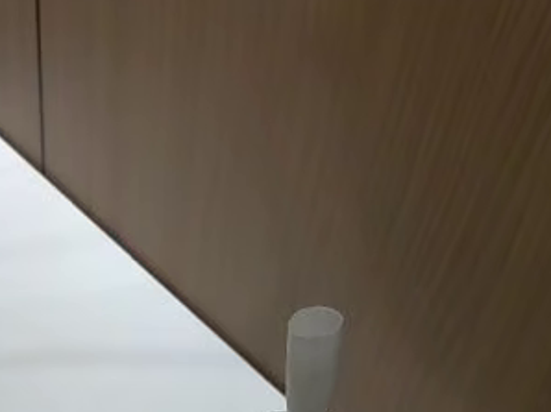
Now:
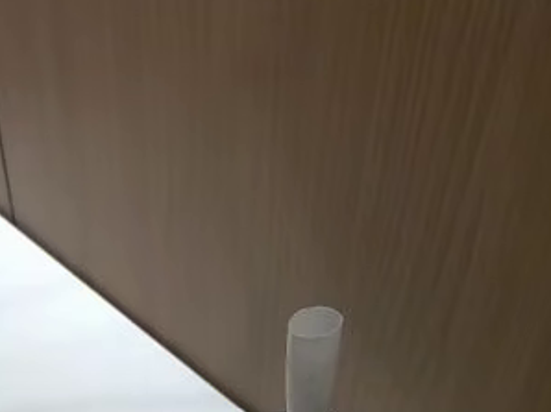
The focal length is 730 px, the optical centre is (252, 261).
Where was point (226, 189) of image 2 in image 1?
[274, 161]
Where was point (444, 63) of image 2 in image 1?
[512, 64]
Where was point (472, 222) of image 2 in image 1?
[517, 215]
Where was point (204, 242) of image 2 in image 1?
[243, 210]
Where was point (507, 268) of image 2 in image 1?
[545, 261]
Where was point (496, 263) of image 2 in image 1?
[535, 255]
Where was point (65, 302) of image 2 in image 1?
[92, 255]
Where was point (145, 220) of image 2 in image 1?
[184, 183]
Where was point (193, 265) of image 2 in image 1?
[228, 230]
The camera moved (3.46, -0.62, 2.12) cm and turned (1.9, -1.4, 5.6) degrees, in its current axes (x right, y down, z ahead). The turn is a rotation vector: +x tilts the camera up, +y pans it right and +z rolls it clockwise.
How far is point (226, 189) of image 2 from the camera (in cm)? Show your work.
Match in image 1: (274, 161)
Lens distortion: small
Without the rotation = (274, 161) rotated by (-1.9, 1.4, -5.6) degrees = (283, 183)
Parallax in x = 283 - 226 = 57 px
Pixels from centre = 283 - 252 = 31 px
Depth = (focal length · move right - pixels from centre · move ahead) / parallax = (730 · 3.46 - 31 · 2.12) / 57 = (2525.8 - 65.72) / 57 = 2460.08 / 57 = 43.2 cm
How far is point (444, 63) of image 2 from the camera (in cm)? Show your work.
Match in image 1: (512, 64)
Lens distortion: small
Without the rotation = (512, 64) rotated by (-1.9, 1.4, -5.6) degrees = (510, 63)
Parallax in x = 510 - 444 = 66 px
Pixels from centre = 510 - 252 = 258 px
Depth = (focal length · move right - pixels from centre · move ahead) / parallax = (730 · 3.46 - 258 · 2.12) / 66 = (2525.8 - 546.96) / 66 = 1978.84 / 66 = 30.0 cm
